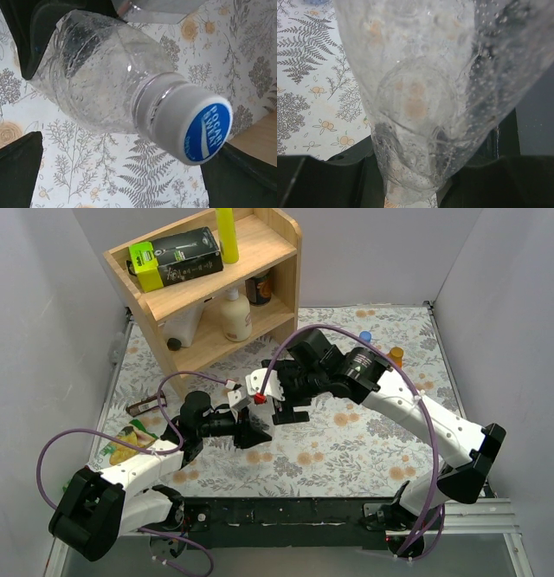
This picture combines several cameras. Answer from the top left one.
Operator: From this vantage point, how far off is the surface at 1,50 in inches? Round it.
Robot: 14 inches
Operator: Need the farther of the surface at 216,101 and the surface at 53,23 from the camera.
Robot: the surface at 53,23
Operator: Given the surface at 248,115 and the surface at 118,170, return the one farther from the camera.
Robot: the surface at 248,115
